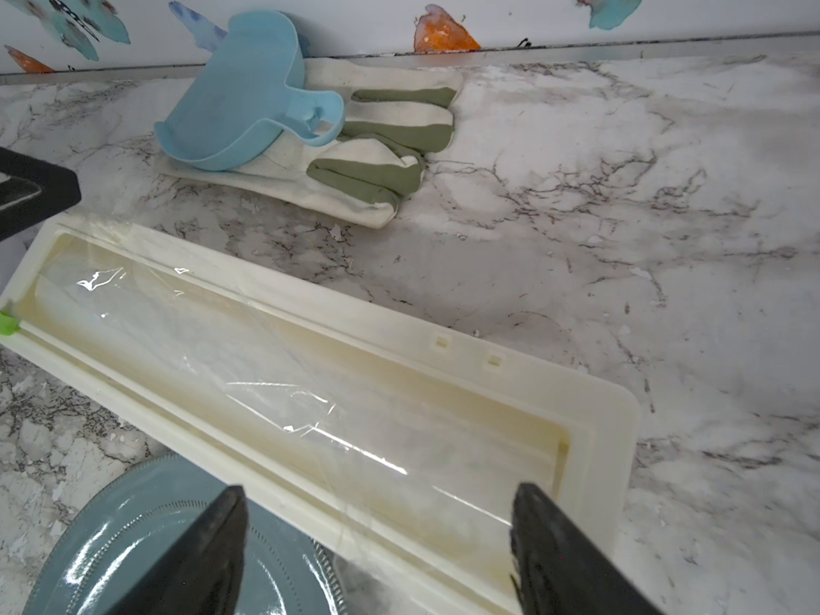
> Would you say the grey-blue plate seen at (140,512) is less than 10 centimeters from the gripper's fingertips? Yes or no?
No.
